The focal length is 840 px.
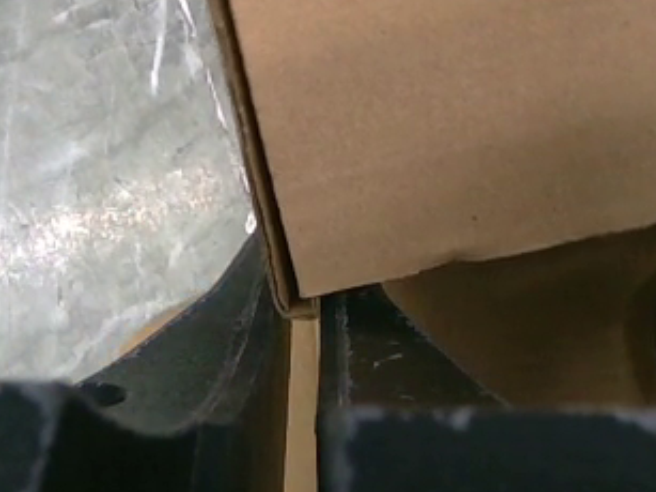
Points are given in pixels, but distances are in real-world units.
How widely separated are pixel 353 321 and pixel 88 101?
127 mm

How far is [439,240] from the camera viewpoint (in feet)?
0.331

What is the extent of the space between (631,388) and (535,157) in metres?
0.111

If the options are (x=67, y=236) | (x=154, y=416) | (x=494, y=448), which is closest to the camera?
(x=494, y=448)

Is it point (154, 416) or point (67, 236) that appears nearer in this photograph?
point (154, 416)

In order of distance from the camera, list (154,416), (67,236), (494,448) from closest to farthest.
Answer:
1. (494,448)
2. (154,416)
3. (67,236)

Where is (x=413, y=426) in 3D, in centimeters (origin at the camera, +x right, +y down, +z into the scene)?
(0.3, 0.7, 3.4)

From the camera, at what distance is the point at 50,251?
0.201m

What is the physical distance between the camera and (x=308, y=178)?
0.101 metres

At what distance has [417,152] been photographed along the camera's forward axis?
0.326 feet

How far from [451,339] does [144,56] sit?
0.100 meters

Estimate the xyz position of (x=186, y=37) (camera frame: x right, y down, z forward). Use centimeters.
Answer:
(-3.5, -5.1, 20.2)

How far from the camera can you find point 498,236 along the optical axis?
101 millimetres

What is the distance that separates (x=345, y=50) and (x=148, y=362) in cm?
4.2

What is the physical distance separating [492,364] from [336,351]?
0.111m

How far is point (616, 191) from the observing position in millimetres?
100

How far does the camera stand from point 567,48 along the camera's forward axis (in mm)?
97

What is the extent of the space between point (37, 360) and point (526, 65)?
0.478ft

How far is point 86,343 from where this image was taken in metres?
0.201

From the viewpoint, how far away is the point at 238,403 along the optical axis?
75mm

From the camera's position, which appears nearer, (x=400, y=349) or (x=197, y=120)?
(x=400, y=349)

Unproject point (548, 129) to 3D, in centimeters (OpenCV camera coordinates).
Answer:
(2.6, -1.4, 9.9)

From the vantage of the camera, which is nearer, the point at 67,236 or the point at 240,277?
the point at 240,277
